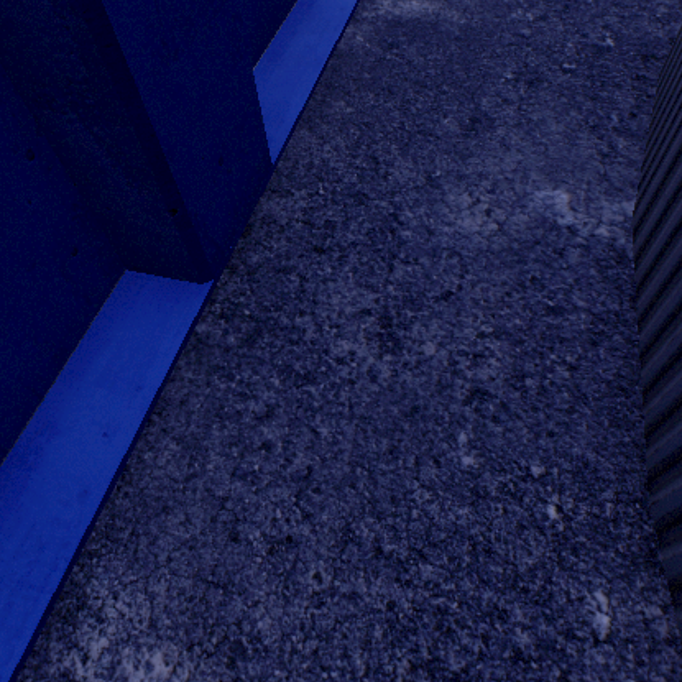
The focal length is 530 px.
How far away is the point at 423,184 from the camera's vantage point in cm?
304

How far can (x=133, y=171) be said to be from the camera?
2.08m

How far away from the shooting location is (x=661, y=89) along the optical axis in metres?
3.17

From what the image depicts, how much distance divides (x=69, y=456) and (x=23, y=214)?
1020mm

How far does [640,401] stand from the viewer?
7.47 feet

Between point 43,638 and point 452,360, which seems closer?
point 43,638

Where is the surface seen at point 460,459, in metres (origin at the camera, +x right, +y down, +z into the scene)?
(0.48, 0.47, 2.19)

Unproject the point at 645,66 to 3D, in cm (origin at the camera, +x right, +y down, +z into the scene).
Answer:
(206, -187, 351)

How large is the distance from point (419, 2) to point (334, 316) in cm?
318

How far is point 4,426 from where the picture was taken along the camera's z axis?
7.19 feet

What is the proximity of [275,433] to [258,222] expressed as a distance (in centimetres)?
128

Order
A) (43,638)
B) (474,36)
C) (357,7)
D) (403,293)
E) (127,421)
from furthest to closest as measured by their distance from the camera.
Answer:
(357,7), (474,36), (403,293), (127,421), (43,638)

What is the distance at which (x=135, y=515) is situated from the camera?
2.14 m

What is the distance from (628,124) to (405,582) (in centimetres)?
296

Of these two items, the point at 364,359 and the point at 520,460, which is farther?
the point at 364,359

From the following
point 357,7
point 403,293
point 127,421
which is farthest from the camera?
point 357,7

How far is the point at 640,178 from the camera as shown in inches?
116

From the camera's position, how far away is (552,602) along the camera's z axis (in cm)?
191

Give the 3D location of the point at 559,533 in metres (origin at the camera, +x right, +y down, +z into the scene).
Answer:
(0.80, 0.70, 2.03)

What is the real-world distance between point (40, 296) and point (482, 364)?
1.96 meters

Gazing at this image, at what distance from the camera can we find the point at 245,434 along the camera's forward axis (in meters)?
2.29

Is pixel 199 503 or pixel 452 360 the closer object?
pixel 199 503

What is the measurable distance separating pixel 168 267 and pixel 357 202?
3.68 ft
